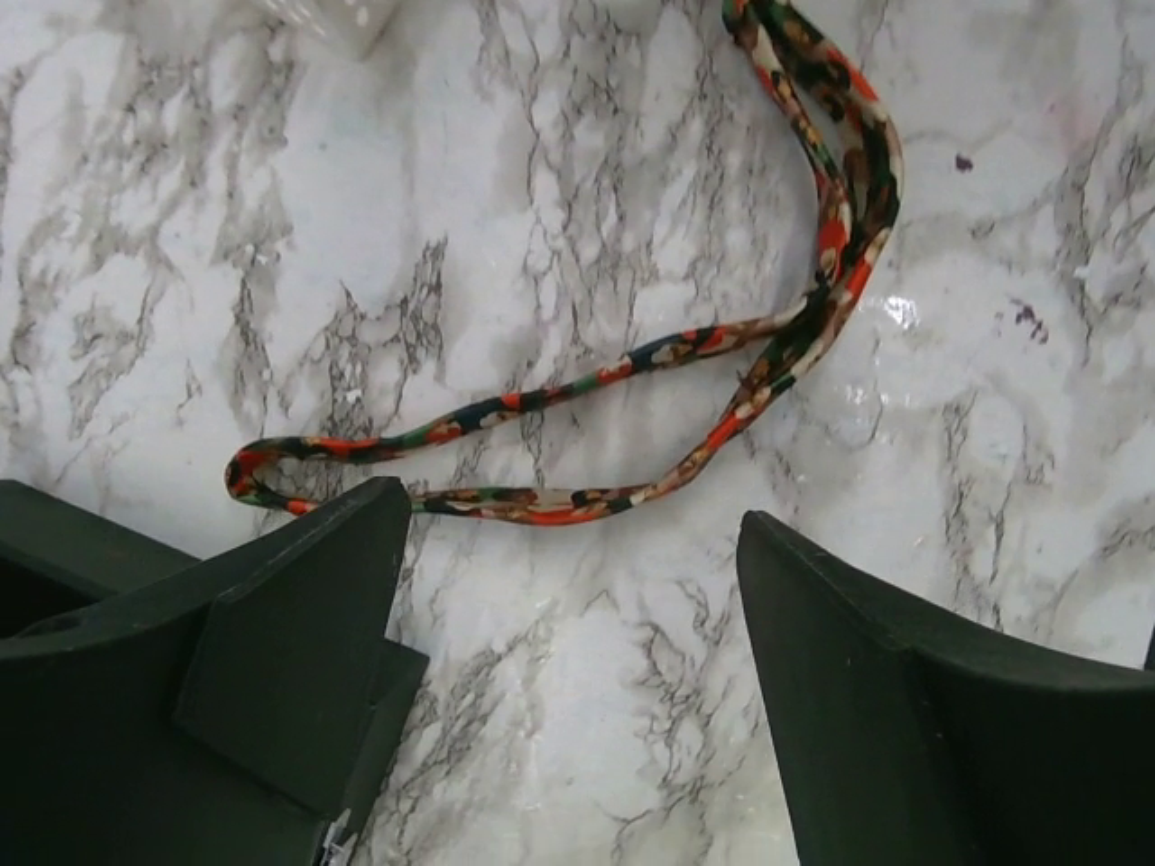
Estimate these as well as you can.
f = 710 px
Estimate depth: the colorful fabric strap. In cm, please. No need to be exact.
31 centimeters

